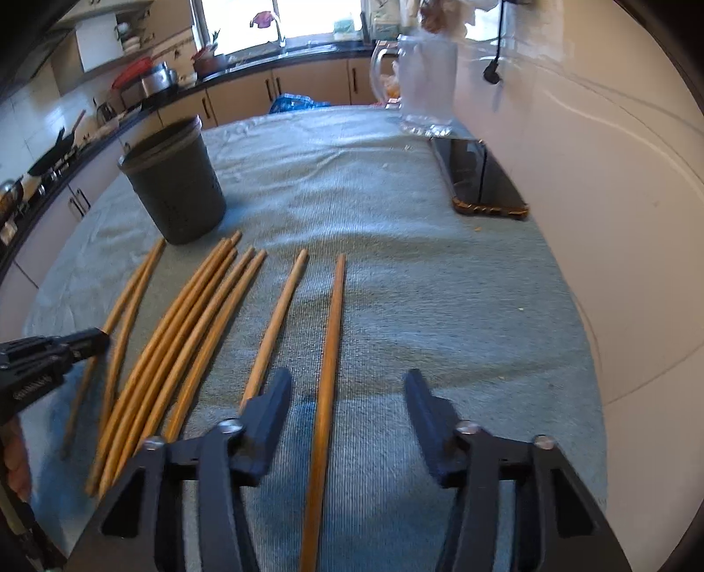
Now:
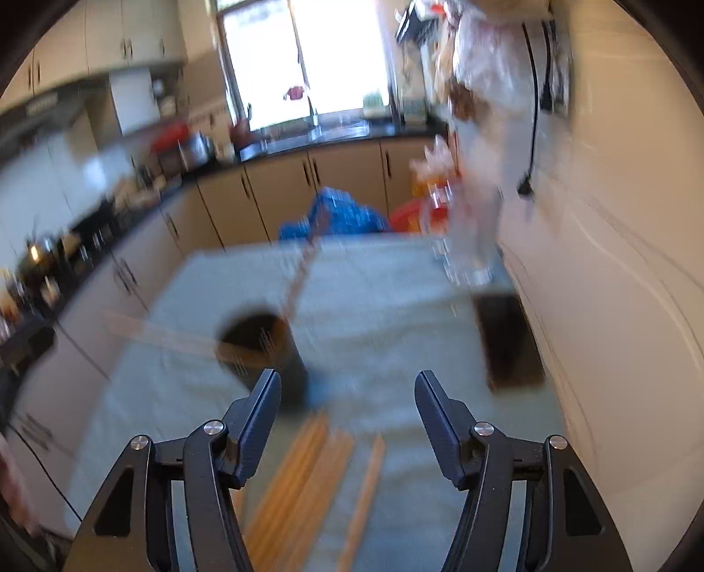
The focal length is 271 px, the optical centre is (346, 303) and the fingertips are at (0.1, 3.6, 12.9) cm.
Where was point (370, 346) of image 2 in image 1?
[305, 175]
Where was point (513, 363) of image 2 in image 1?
[484, 190]
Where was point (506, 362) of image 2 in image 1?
[474, 189]
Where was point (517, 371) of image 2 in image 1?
[490, 197]
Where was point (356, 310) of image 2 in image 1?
[293, 151]
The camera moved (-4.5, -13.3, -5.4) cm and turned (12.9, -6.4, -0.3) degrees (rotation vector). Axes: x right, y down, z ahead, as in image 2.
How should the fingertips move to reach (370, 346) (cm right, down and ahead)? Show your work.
In image 1: (305, 175)
Lens distortion: too large to triangulate
Depth by eye ≈ 34.6 cm
Right of the camera = (x − centre x) × depth ÷ focal length = (370 − 346) × 34.6 ÷ 271 = 3.1 cm
Down from the camera = (y − centre y) × depth ÷ focal length = (346 − 303) × 34.6 ÷ 271 = 5.5 cm
From the fingertips = (right, down, depth) − fingertips = (3.1, 5.5, 34.6) − (0.1, 3.6, 12.9) = (3.0, 1.9, 21.7) cm
Between the fingers? no
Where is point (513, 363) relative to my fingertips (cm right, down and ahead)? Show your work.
In image 1: (484, 190)
Lens distortion: too large to triangulate
Depth by eye ≈ 28.0 cm
Right of the camera ≈ 20.4 cm
Down from the camera ≈ 7.3 cm
From the fingertips = (right, down, depth) − fingertips = (20.4, 7.3, 28.0) − (0.1, 3.6, 12.9) = (20.3, 3.7, 15.1) cm
Between the fingers? no
